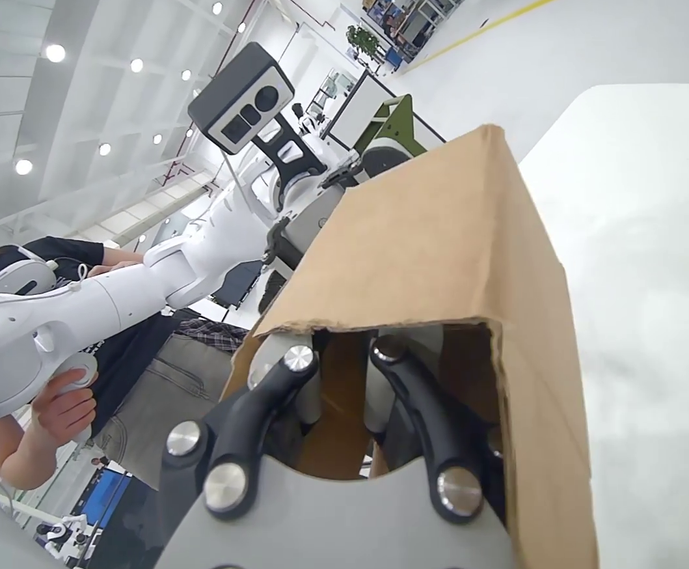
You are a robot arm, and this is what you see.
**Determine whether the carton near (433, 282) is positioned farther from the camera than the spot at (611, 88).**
no

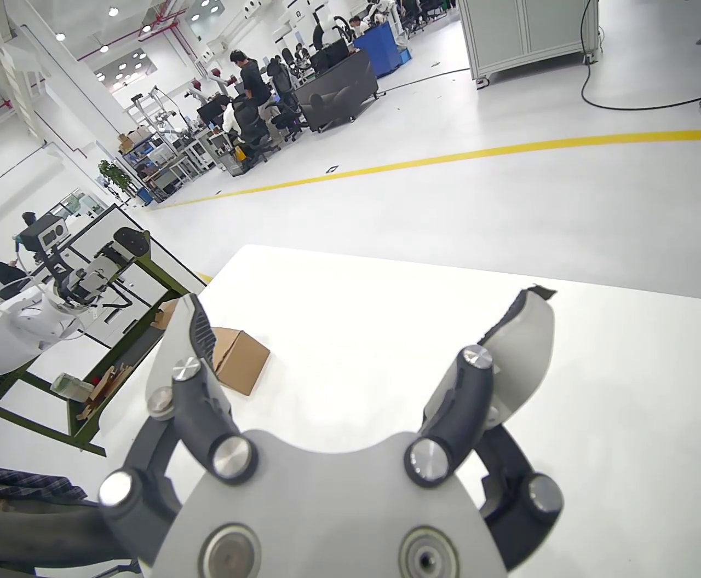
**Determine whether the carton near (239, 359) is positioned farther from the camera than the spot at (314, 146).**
no

